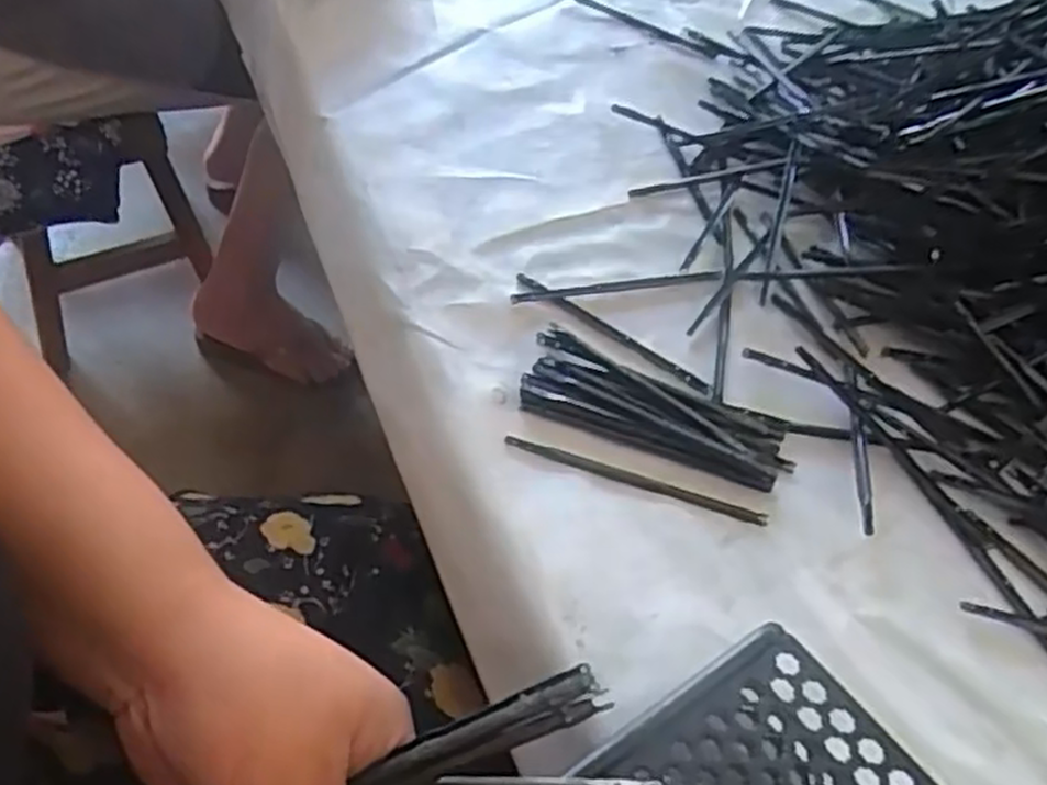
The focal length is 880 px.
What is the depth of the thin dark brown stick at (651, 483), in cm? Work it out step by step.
Opposite edges: (505, 438), (768, 522)
True span: about 14.5 cm
Span in the image = sqrt((768 - 505)^2 + (522 - 438)^2) = 276 px
Depth = focal length * true span / span in the image = 880 * 14.5 / 276 = 46.2 cm
